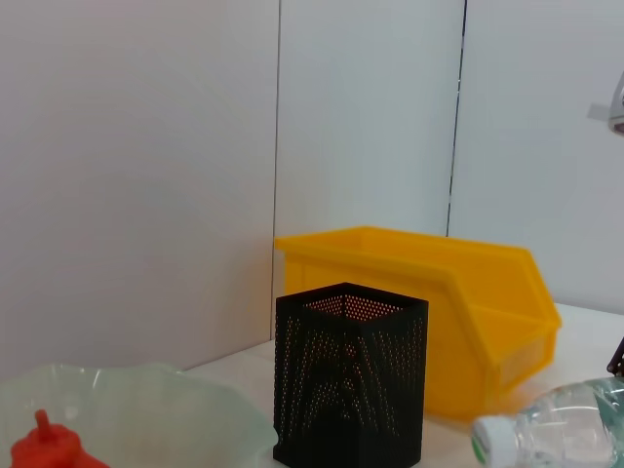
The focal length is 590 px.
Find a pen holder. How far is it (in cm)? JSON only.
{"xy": [349, 375], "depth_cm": 33.9}
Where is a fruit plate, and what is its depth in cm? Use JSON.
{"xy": [147, 409], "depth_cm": 38.2}
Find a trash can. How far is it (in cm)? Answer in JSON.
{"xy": [439, 302], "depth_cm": 43.8}
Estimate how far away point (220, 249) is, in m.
0.55
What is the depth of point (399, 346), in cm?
35.7
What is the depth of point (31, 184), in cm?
40.6
